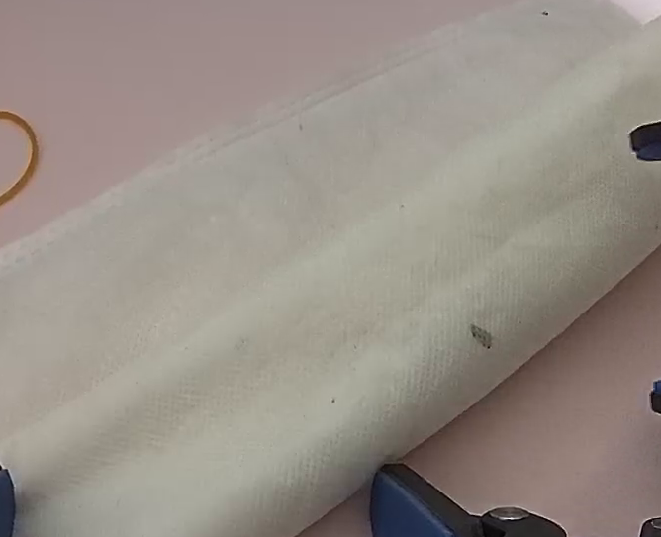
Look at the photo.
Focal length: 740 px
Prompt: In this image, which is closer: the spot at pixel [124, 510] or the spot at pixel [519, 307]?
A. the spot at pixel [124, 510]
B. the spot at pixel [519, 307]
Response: A

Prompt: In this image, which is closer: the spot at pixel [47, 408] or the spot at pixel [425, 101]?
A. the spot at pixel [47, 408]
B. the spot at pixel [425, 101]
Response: A

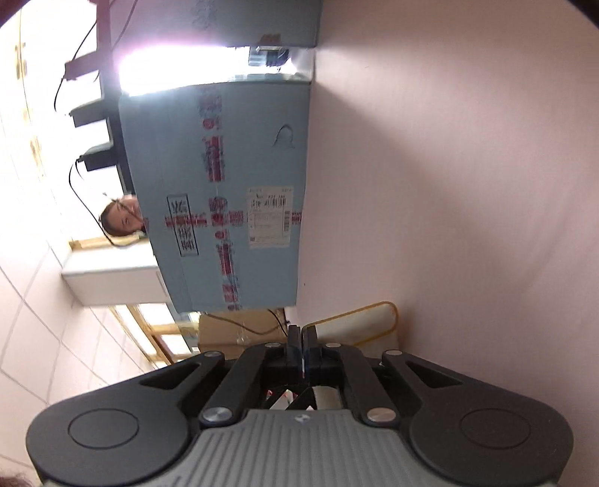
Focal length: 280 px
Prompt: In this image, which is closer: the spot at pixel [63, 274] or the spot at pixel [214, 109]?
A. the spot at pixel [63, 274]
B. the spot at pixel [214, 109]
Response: B

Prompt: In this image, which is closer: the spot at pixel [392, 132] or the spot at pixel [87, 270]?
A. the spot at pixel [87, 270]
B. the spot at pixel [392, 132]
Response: B

